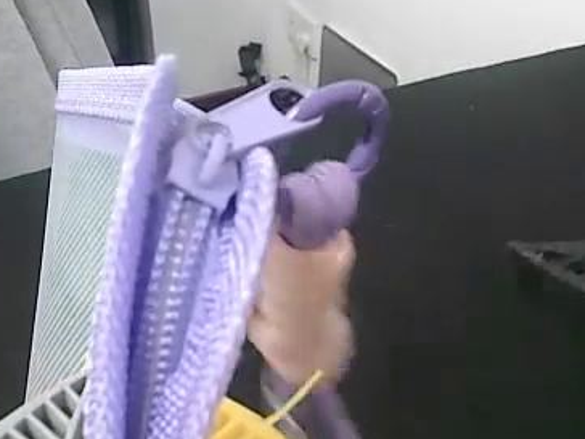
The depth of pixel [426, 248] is 48 centimeters.
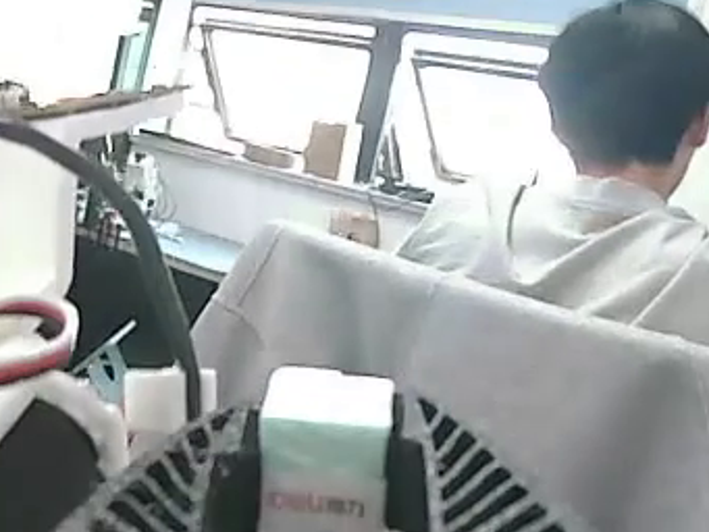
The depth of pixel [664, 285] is 80 centimeters.
